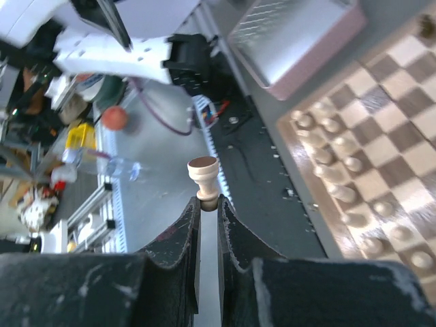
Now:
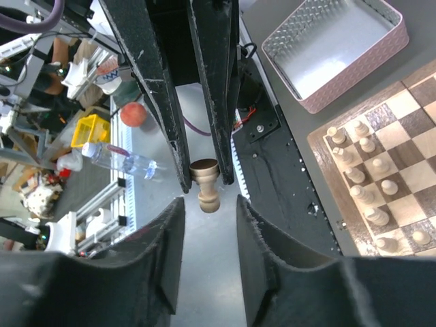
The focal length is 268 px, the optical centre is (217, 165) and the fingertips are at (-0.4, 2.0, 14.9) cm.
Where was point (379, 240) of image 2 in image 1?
[346, 217]
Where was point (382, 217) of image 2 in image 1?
[348, 194]
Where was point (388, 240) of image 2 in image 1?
[355, 215]
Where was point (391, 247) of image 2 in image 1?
[358, 222]
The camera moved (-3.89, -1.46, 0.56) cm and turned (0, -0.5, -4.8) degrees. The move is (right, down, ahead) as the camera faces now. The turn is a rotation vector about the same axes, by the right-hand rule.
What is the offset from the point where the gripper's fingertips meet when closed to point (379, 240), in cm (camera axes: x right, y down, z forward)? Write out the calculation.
In image 1: (346, 217)
Lens distortion: small
Corrected for the turn = (346, 217) rotated by (0, 0.5, 4.8) degrees = (344, 228)
Disparity in x = 344 - 379 = -35 px
Pixels from centre = 344 - 217 = 127 px
Depth = (focal length × move right - pixels from centre × move ahead) / disparity = (268 × (-3.89) - 127 × 0.56) / (-35) = (-1042.52 - 71.12) / (-35) = -1113.64 / (-35) = 31.8 cm
Right of the camera ≈ 19.4 cm
Down from the camera ≈ 9.0 cm
From the fingertips = (right, down, depth) - fingertips = (19.4, 9.0, 31.8) - (-0.4, 2.0, 14.9) = (19.8, 7.0, 16.9) cm
If I closed now, would that point be between the fingertips? no
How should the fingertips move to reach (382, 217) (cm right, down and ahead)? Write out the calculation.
In image 1: (348, 194)
Lens distortion: small
Corrected for the turn = (348, 194) rotated by (0, 0.5, 4.8) degrees = (348, 205)
Disparity in x = 348 - 382 = -34 px
Pixels from centre = 348 - 217 = 131 px
Depth = (focal length × move right - pixels from centre × move ahead) / disparity = (268 × (-3.89) - 131 × 0.56) / (-34) = (-1042.52 - 73.36) / (-34) = -1115.88 / (-34) = 32.8 cm
Right of the camera ≈ 20.4 cm
Down from the camera ≈ 6.4 cm
From the fingertips = (right, down, depth) - fingertips = (20.4, 6.4, 32.8) - (-0.4, 2.0, 14.9) = (20.8, 4.4, 17.9) cm
If I closed now, would that point be between the fingertips? no
